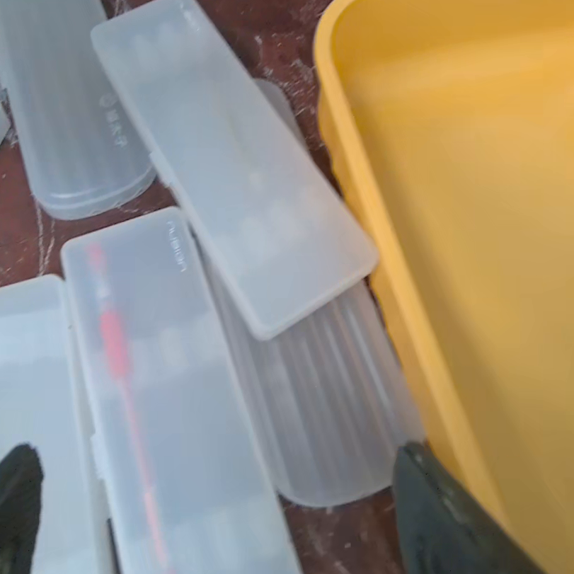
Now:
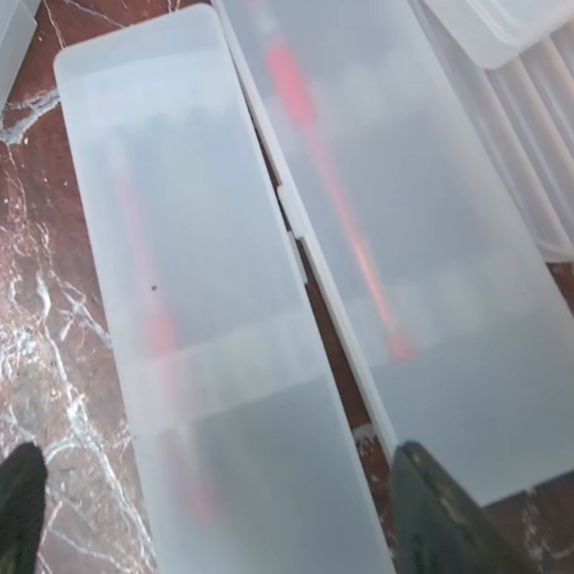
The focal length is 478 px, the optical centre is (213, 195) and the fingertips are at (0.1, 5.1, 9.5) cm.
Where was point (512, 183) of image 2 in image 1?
[273, 436]
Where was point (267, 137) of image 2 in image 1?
[88, 389]
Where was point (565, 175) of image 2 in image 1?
[312, 431]
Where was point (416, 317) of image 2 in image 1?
[187, 555]
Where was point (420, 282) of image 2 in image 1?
[194, 522]
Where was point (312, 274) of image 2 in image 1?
[108, 513]
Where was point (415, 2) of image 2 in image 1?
[214, 282]
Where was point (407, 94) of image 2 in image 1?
[204, 354]
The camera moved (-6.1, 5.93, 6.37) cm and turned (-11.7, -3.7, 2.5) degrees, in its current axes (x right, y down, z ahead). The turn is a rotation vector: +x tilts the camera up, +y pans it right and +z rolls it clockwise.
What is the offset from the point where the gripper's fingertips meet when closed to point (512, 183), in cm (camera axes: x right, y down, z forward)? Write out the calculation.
Same point in image 1: (273, 436)
Lens distortion: small
Without the rotation = (273, 436) rotated by (11.7, 3.7, -2.5) degrees = (307, 322)
Parallax in x = 307 - 512 = -205 px
Pixels from centre = 307 - 213 = 94 px
Depth = (focal length × move right - pixels from centre × move ahead) / parallax = (478 × (-6.1) - 94 × 6.37) / (-205) = (-2915.8 - 598.78) / (-205) = -3514.58 / (-205) = 17.1 cm
Right of the camera = (x - centre x) × depth / focal length = (512 - 213) × 17.1 / 478 = 10.7 cm
Down from the camera = (y - centre y) × depth / focal length = (183 - 195) × 17.1 / 478 = -0.4 cm
From the fingertips = (right, down, depth) - fingertips = (10.7, -0.4, 17.1) - (0.1, 5.1, 9.5) = (10.6, -5.5, 7.6) cm
Between the fingers? no
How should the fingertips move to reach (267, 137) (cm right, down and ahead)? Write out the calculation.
Same point in image 1: (88, 389)
Lens distortion: small, but non-square pixels can throw off triangulation
Estimated depth ≈ 18.0 cm
Right of the camera ≈ 2.0 cm
Down from the camera ≈ -2.0 cm
From the fingertips = (right, down, depth) - fingertips = (2.0, -2.0, 18.0) - (0.1, 5.1, 9.5) = (1.9, -7.1, 8.5) cm
Between the fingers? no
